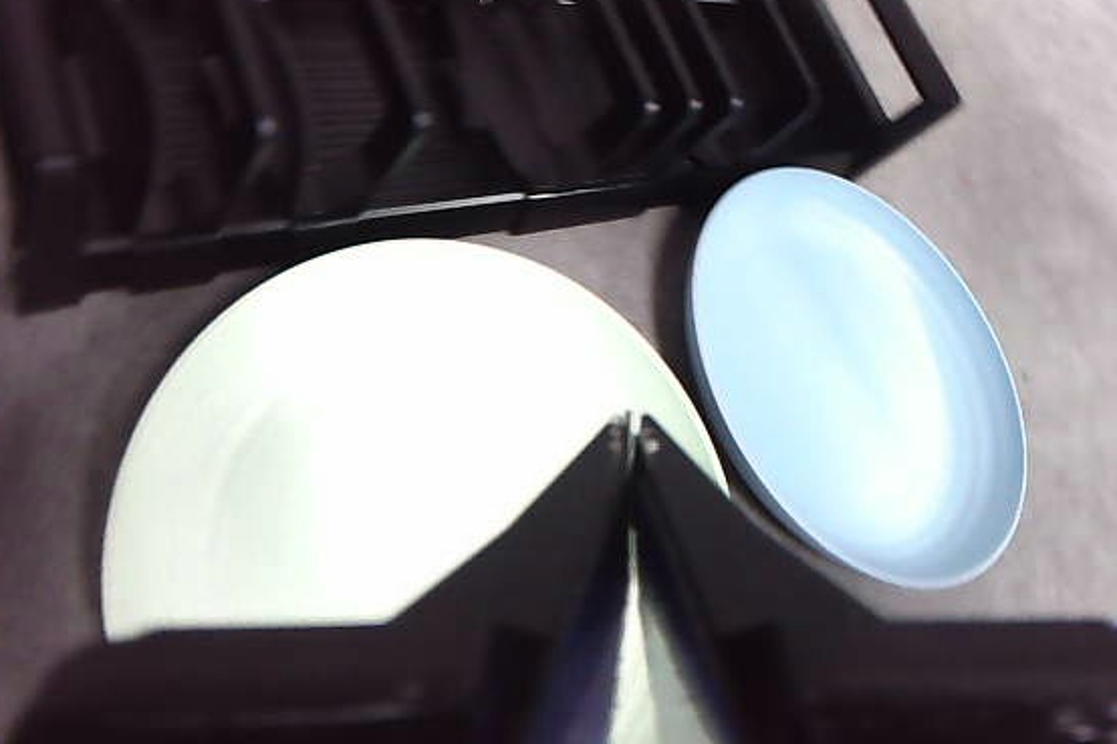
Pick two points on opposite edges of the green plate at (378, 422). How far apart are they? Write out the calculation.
Physical size ≈ 18.3 cm
Opposite edges: (106, 533), (635, 331)
Size in the image = √((635 - 106)² + (533 - 331)²) = 566 px
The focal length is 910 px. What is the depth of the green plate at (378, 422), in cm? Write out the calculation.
Depth = focal length × physical size / size in the image = 910 × 18.3 / 566 = 29.4 cm
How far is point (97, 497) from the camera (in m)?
0.255
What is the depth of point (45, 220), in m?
0.233
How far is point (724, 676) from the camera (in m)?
0.070
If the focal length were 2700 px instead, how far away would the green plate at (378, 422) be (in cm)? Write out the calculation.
Depth = focal length × physical size / size in the image = 2700 × 18.3 / 566 = 87.3 cm
